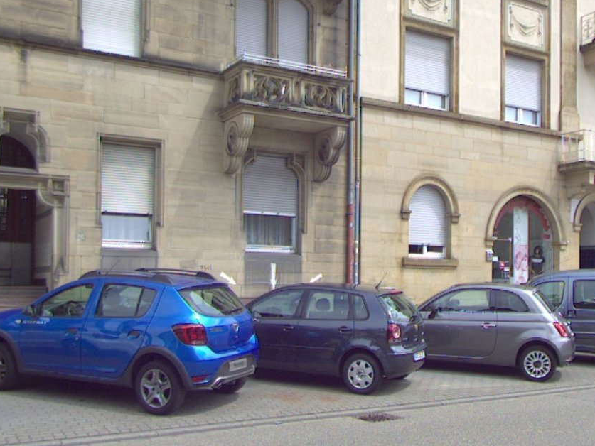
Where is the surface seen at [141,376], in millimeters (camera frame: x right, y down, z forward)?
(-1853, 1761, 8268)

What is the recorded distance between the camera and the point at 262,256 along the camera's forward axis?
15623mm

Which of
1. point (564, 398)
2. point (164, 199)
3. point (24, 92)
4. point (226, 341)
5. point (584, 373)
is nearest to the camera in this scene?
point (226, 341)

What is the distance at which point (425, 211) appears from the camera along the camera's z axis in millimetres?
18255

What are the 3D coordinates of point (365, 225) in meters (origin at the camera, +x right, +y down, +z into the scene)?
(1.67, 0.06, 17.05)

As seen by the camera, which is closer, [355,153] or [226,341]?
[226,341]

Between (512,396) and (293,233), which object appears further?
(293,233)

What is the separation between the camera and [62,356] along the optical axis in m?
8.78

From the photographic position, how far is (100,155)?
14256mm

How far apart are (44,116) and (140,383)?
23.4 ft

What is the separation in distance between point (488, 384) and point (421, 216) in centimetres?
823

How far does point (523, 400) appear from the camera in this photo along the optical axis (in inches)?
357

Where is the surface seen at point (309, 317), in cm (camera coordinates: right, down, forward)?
(18, 132, 1007)

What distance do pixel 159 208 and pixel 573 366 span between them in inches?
336

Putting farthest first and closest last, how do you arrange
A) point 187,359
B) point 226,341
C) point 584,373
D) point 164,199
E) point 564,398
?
point 164,199, point 584,373, point 564,398, point 226,341, point 187,359

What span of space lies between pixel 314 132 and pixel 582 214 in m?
10.7

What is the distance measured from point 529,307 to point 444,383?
7.04 ft

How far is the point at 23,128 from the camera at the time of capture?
44.4ft

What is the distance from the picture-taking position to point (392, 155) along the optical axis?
57.6 feet

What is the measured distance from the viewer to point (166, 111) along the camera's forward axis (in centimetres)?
1476

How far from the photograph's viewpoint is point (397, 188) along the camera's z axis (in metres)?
17.5

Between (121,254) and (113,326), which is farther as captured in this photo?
(121,254)

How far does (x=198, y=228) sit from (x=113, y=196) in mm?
1844
